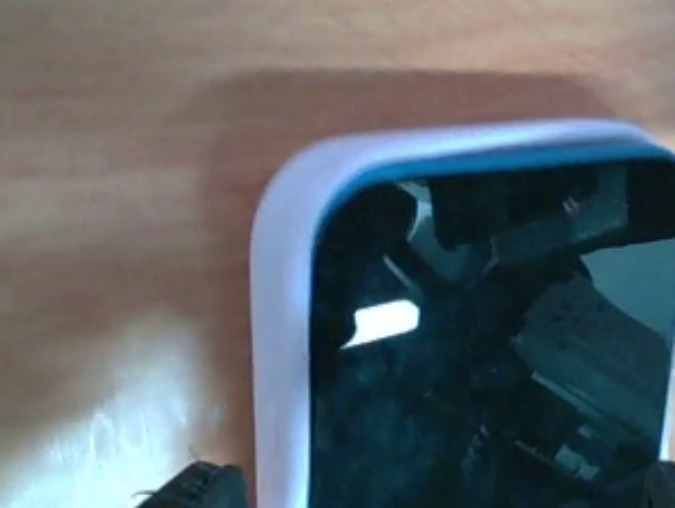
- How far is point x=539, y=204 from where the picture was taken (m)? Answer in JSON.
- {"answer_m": 0.125}
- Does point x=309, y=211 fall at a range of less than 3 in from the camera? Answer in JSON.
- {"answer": false}
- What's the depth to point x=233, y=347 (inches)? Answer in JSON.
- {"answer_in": 4.9}
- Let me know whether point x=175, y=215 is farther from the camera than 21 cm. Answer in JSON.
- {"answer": false}
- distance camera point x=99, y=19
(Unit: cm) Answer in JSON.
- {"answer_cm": 10.6}
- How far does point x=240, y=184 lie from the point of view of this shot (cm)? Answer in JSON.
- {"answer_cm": 11.9}
